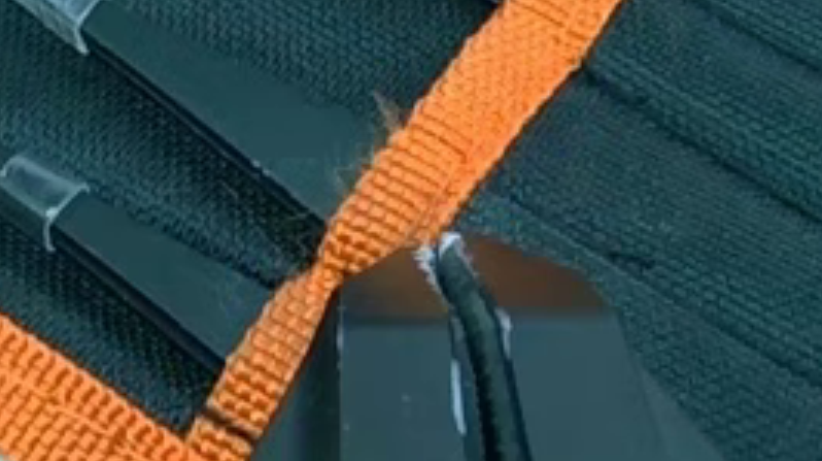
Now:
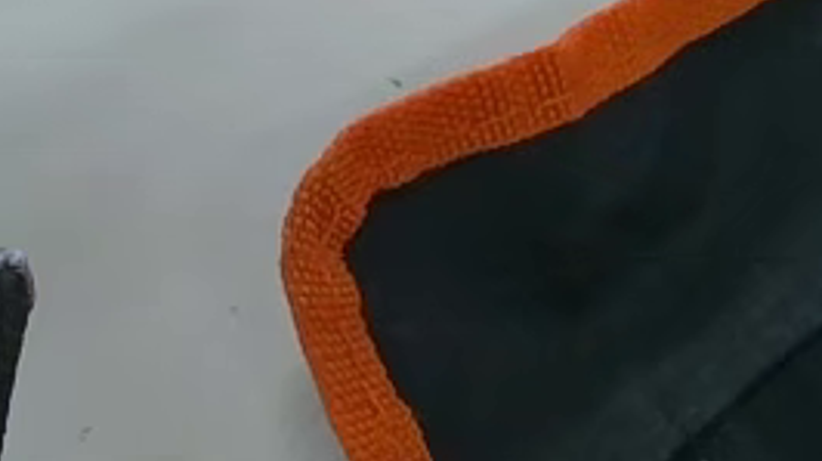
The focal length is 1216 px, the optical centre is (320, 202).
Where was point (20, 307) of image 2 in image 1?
on the gripper
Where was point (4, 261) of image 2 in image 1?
out of view
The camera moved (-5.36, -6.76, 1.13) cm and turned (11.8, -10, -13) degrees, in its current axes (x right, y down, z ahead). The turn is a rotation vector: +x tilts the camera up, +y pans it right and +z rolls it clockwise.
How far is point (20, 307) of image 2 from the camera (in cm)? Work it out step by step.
In image 1: it moves with the camera, so can't triangulate
Estimated depth ≈ 10.1 cm
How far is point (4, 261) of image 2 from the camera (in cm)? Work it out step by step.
In image 1: out of view, so can't triangulate
Estimated depth ≈ 9.7 cm
